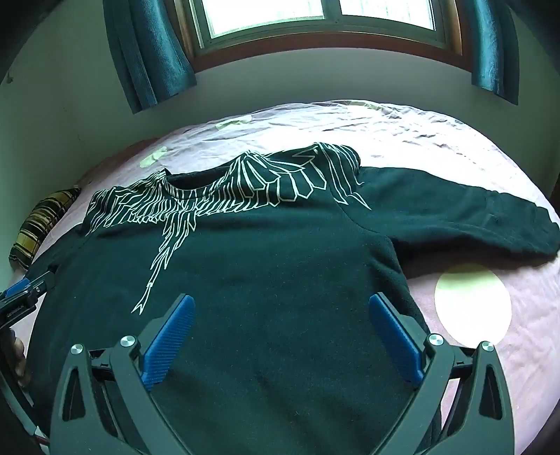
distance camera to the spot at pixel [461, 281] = 6.8 inches
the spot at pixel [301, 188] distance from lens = 11.0 inches
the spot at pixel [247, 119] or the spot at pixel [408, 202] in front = the spot at pixel [408, 202]
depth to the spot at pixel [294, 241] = 8.9 inches
